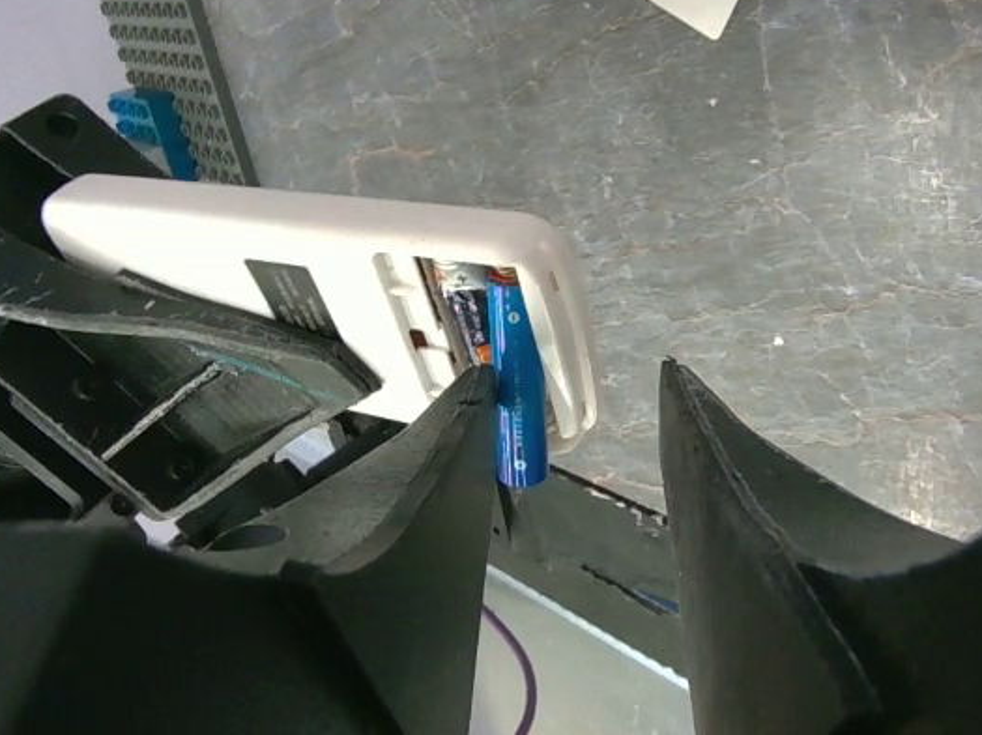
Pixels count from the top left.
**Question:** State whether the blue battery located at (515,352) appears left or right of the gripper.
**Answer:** left

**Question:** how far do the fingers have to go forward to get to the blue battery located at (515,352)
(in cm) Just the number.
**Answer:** 0.6

